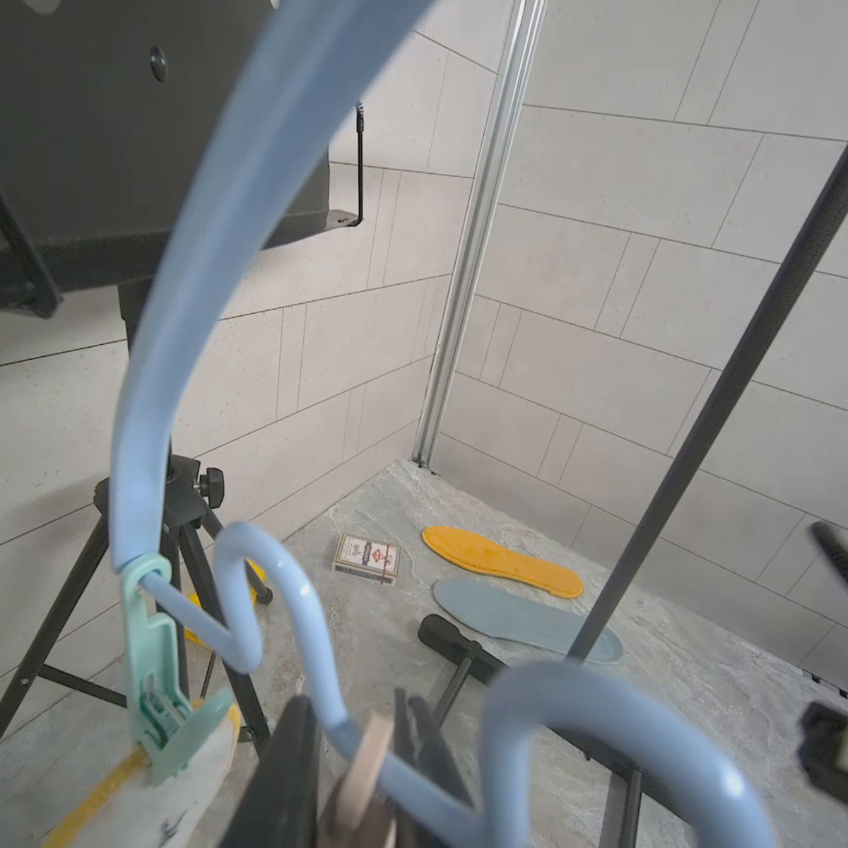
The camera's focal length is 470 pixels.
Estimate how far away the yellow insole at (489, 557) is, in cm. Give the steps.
Real size ≈ 24.5 cm
Opposite edges: (422, 535), (583, 589)
Size in pixels = √((583 − 422)² + (589 − 535)²) = 170 px
Distance from the camera = focal length × real size ÷ size in pixels = 470 × 24.5 ÷ 170 = 67.7 cm
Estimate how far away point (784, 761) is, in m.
0.53
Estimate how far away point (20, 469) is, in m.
0.36
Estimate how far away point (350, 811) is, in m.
0.07
